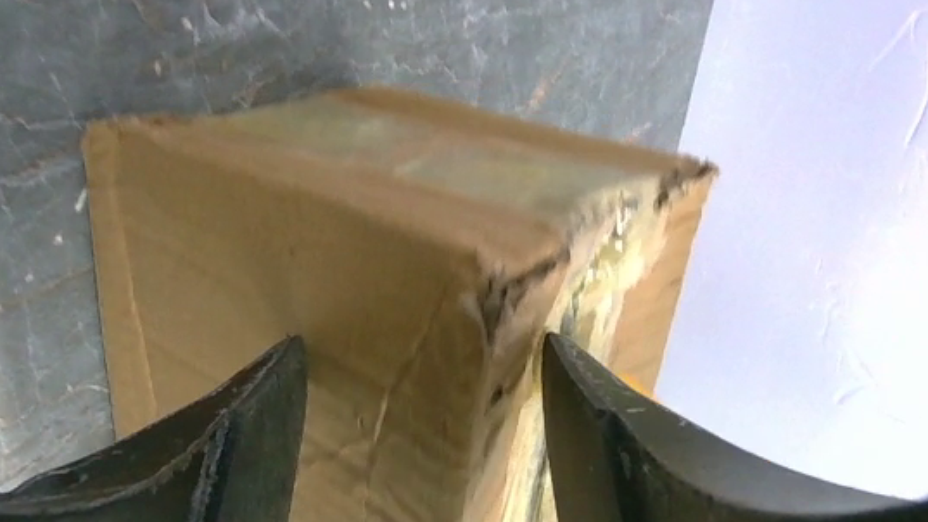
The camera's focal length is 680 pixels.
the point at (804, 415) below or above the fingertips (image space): Below.
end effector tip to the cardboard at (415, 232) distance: 1.5 inches.
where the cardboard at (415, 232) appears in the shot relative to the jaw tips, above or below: Above.
